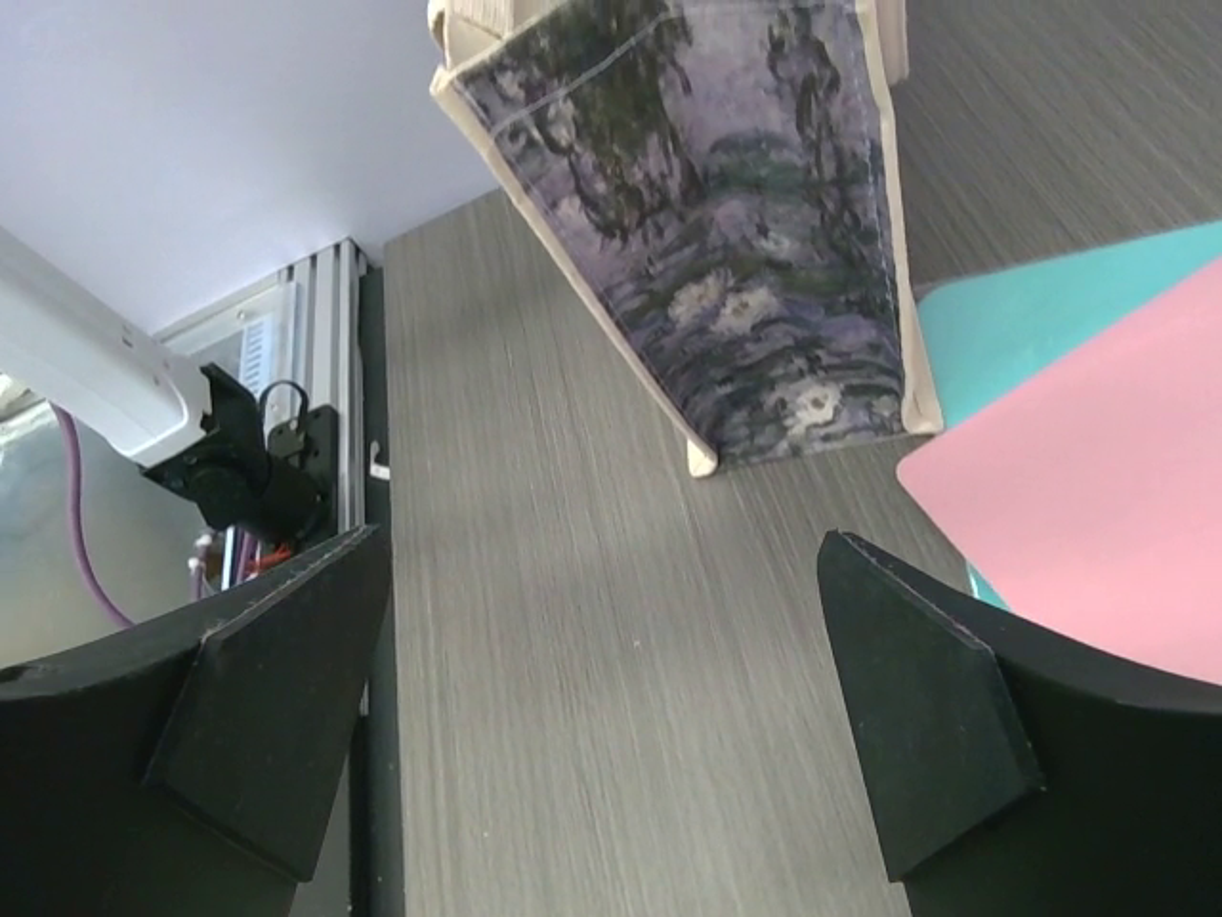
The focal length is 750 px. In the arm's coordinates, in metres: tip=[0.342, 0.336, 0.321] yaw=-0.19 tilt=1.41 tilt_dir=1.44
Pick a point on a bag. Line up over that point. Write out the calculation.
Bag: at (694, 151)
Where the gripper would land: (798, 761)
Offset right in the image: about 0.012 m (measured parallel to the ground, though from here the point appears left of the landing spot)
Offset up in the image: about 0.205 m
Image right, in the arm's axes = (cos(yaw), sin(yaw)) = (cos(-0.19), sin(-0.19)) = (0.982, -0.189)
Image up, in the arm's axes = (-sin(yaw), cos(yaw)) = (0.189, 0.982)
Move = offset right * image right + offset up * image up = 0.012 * (0.982, -0.189) + 0.205 * (0.189, 0.982) = (0.051, 0.199) m
Goal = tip + move = (0.342, 0.336) + (0.051, 0.199) = (0.393, 0.535) m
Distance to move = sqrt(0.051^2 + 0.199^2) = 0.205 m
Already lined up (within 0.02 m)? 0.205 >= 0.02, so no
